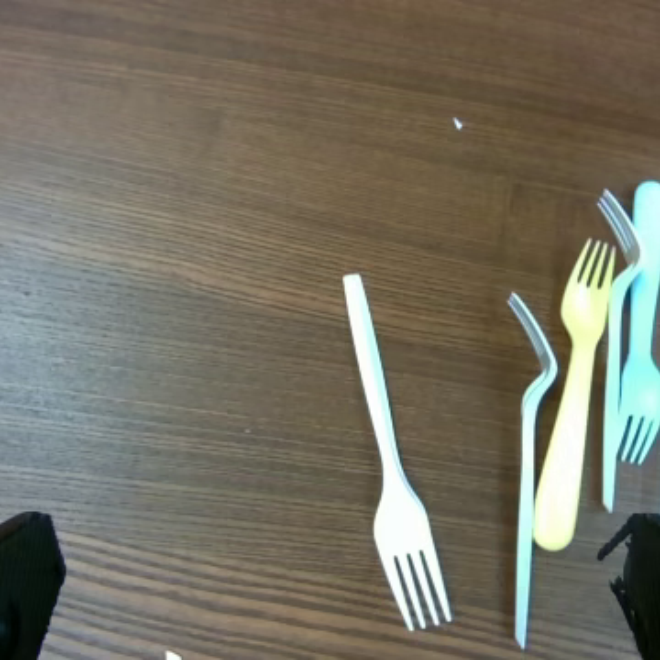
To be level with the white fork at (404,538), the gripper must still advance 136 mm.
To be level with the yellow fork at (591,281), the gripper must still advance 230 mm.
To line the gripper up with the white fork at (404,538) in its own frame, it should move 28 mm right and 137 mm down.
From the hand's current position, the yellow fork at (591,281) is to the right.
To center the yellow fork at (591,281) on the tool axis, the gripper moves 133 mm right and 45 mm down.
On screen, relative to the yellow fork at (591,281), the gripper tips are lower.
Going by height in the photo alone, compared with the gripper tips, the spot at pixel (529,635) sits lower.
